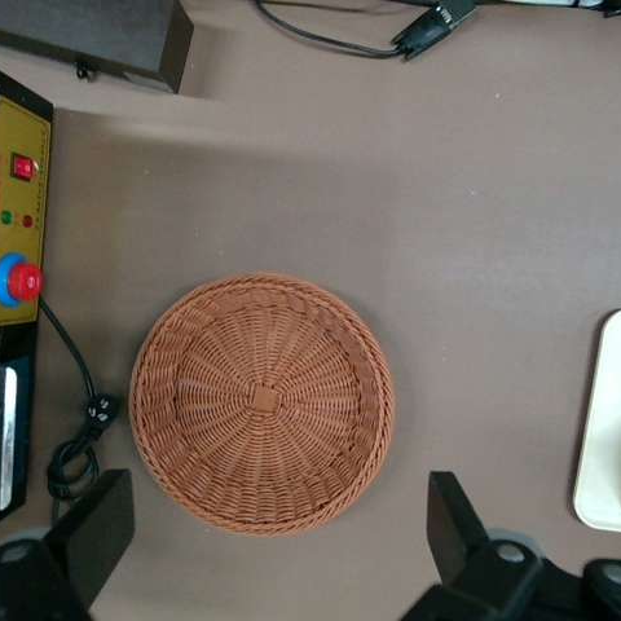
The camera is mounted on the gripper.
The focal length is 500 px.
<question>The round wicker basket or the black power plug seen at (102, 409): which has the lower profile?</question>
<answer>the black power plug</answer>
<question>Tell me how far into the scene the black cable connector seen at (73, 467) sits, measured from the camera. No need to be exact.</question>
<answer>62 cm</answer>
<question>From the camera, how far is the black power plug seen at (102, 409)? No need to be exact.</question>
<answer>58 cm</answer>
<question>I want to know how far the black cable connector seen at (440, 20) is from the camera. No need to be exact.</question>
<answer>55 cm</answer>
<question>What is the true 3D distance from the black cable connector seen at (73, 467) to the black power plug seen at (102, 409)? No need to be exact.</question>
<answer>10 cm</answer>
